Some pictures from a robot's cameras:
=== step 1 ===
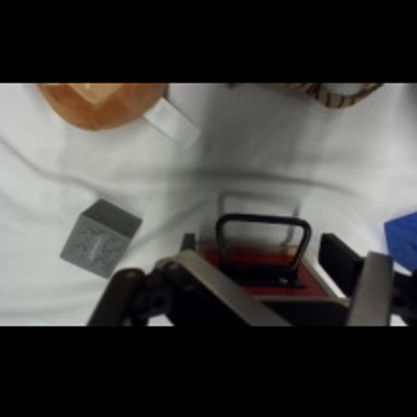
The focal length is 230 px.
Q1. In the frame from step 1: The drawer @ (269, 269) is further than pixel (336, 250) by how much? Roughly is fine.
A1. 5 inches

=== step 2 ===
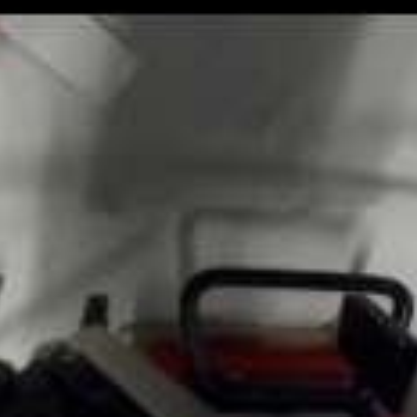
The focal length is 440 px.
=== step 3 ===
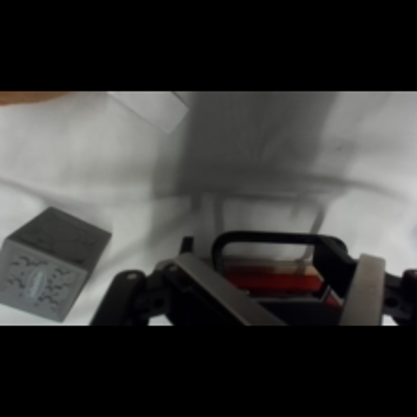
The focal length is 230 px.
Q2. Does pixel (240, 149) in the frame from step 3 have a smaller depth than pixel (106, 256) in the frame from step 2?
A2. Yes

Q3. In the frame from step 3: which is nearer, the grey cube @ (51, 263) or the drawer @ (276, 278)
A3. The grey cube

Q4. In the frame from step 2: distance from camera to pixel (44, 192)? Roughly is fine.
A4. 8 inches

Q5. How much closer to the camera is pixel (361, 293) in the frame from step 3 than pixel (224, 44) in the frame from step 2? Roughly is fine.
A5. 5 inches

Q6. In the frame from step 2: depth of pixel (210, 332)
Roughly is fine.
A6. 10 inches

